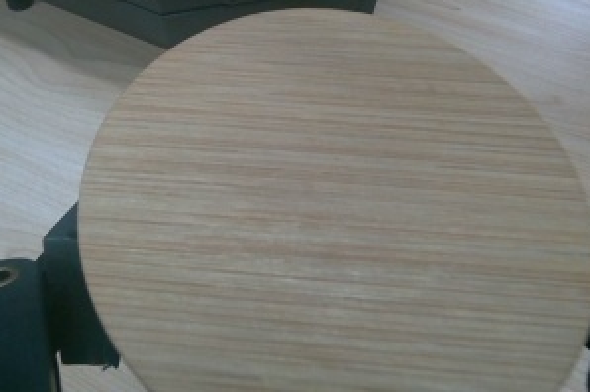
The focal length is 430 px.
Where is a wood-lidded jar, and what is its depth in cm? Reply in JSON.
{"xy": [337, 204], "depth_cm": 6.5}
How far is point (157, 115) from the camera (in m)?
0.072
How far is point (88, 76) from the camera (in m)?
0.257
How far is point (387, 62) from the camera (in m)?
0.075
